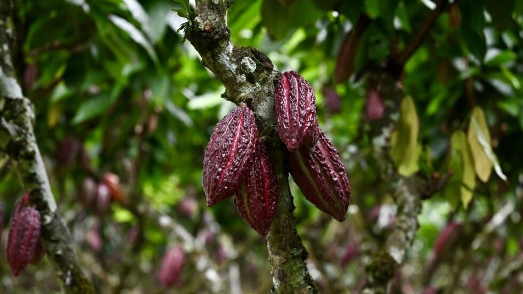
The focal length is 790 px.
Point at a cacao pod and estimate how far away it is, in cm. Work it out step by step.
Location: (229, 154)
Edge pixels: (211, 205), (245, 106)
Span in pixels = sqrt((245 - 211)^2 + (205 - 106)^2) = 105 px
True span: about 17.7 cm
Depth = focal length * true span / span in pixels = 790 * 17.7 / 105 = 133.2 cm
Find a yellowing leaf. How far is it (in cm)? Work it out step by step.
Location: (406, 140)
Edge pixels: (405, 176), (407, 96)
Span in pixels = sqrt((407 - 405)^2 + (176 - 96)^2) = 80 px
True span: about 21.6 cm
Depth = focal length * true span / span in pixels = 790 * 21.6 / 80 = 213.3 cm
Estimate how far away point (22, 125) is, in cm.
178.7
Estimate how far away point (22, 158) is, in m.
1.756
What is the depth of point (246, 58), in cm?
141.9
